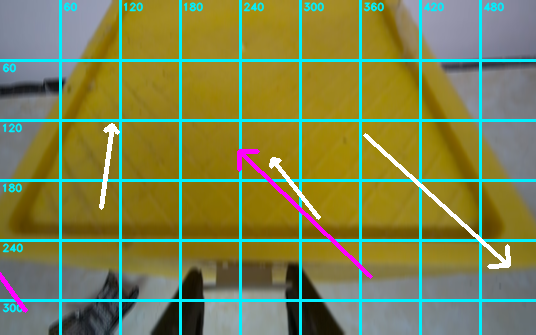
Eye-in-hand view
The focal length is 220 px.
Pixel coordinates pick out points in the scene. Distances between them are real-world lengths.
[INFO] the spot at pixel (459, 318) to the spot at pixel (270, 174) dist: 307 mm
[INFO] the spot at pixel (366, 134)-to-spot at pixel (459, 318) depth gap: 171 mm
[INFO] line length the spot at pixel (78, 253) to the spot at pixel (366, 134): 114 mm
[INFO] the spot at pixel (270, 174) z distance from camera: 85 mm
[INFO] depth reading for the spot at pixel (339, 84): 106 mm
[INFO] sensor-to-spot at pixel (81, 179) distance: 80 mm
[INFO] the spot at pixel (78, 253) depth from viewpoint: 67 mm
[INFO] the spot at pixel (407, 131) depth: 94 mm
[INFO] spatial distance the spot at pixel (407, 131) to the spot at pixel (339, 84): 35 mm
